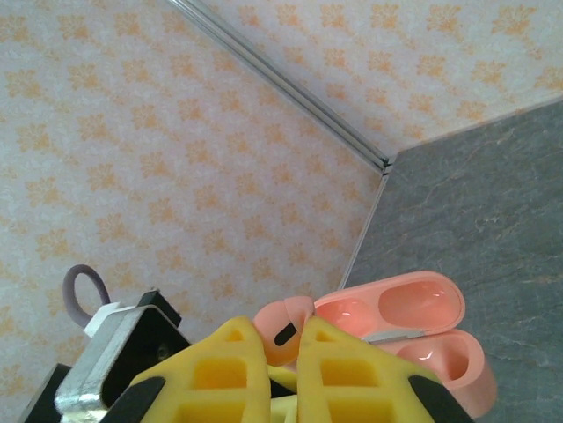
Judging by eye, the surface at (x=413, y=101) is 71.0 centimeters from the camera.
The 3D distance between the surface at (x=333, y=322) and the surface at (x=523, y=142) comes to 58.5 centimeters.
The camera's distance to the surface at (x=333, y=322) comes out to 14.1 centimeters.
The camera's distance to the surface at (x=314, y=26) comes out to 66.0 centimeters.
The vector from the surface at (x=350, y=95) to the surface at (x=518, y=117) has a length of 33.3 centimeters.
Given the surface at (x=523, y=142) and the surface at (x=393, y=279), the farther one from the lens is the surface at (x=523, y=142).
